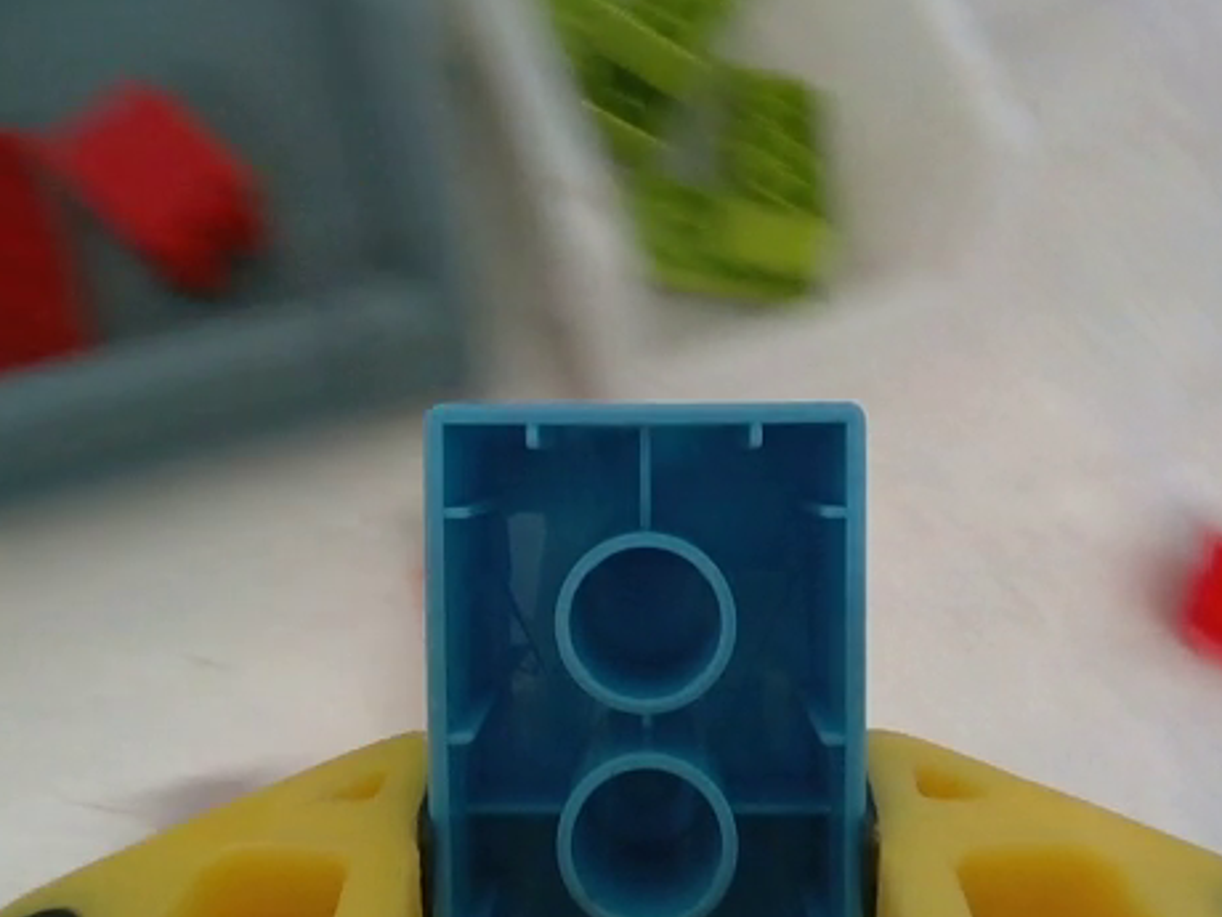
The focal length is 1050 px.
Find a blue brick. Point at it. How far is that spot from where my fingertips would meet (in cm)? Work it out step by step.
Where the fingertips would meet: at (649, 797), depth ≈ 9.3 cm
Blue brick: at (646, 570), depth ≈ 8.0 cm
Ahead = object depth - fingertip depth = 8.0 - 9.3 = -1.3 cm
Right of the fingertips ≈ 0.0 cm
Down from the fingertips ≈ -2.2 cm
Distance = √(ahead² + right² + down²) = √((-1.3)² + 0.0² + (-2.2)²) = 2.6 cm
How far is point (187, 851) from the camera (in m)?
0.068
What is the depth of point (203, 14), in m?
0.310
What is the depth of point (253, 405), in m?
0.237
